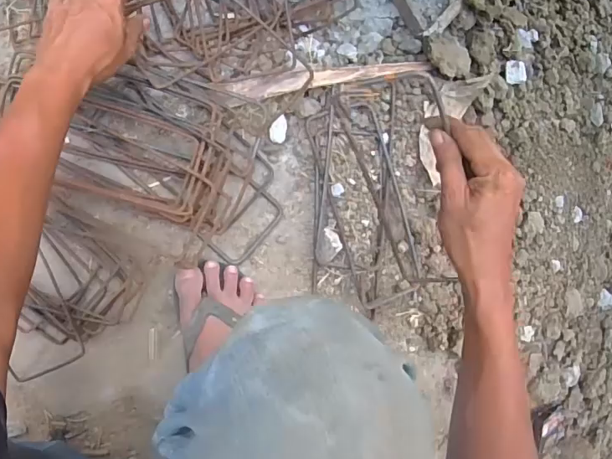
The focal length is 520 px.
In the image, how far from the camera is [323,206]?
64.3cm

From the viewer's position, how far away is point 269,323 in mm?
228

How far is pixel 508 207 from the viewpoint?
0.41 meters

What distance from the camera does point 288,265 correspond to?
2.119ft

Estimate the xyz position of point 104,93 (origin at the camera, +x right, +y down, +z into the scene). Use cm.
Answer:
(-21.4, -15.4, 52.5)

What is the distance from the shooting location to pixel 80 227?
0.57 m

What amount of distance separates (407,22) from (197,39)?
0.922 feet

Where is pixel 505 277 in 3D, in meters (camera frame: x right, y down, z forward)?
(0.173, 0.036, 0.418)

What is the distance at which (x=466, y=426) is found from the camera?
0.42 m

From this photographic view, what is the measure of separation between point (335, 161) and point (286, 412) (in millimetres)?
486

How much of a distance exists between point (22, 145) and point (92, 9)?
16.6 cm

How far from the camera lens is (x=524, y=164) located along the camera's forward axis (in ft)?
2.31

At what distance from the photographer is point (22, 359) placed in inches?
21.78

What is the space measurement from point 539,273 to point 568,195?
12.6 cm

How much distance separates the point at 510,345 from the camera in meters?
0.41

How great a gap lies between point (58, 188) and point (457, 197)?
443mm

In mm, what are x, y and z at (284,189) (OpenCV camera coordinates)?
(-25, -48, 633)
